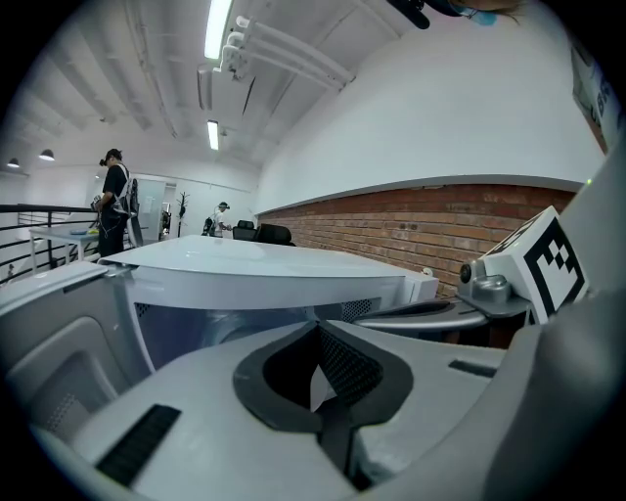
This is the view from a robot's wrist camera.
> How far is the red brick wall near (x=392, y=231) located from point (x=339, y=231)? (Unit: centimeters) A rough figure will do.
~50 cm
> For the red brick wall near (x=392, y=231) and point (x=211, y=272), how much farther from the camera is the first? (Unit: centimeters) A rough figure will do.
~77 cm
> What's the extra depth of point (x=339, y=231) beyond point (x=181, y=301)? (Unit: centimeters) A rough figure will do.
~119 cm
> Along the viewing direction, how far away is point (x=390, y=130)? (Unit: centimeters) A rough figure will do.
~73 cm
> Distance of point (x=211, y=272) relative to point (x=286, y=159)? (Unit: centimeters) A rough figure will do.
~274 cm
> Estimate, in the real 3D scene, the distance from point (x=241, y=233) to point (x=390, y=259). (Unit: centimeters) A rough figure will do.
~272 cm
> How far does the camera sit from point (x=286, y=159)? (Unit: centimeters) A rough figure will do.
~232 cm
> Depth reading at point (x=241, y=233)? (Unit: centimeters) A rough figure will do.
~276 cm
